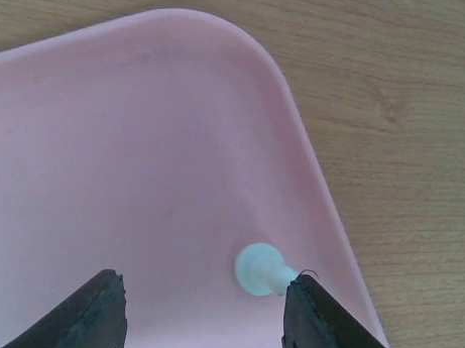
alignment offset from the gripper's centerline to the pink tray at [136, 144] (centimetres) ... left: 2.3 and up: 2.3
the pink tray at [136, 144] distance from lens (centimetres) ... 12.0
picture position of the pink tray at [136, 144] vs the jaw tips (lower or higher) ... higher
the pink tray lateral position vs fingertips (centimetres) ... left: 2.3
